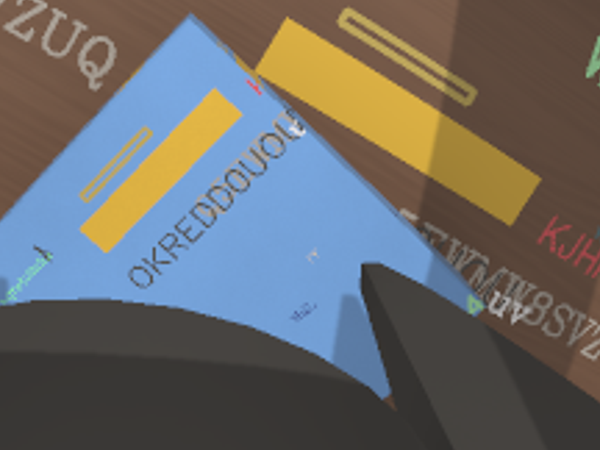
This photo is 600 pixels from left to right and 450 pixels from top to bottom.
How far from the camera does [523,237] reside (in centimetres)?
20.8

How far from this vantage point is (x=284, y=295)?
177mm

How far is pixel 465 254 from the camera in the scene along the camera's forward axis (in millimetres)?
207

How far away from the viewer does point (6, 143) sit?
180 millimetres

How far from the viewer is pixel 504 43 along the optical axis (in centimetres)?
18.8

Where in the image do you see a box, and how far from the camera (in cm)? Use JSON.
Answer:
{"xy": [212, 212], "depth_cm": 16.8}

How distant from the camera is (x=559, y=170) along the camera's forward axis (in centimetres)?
20.3

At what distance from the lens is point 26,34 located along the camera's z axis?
17.1cm
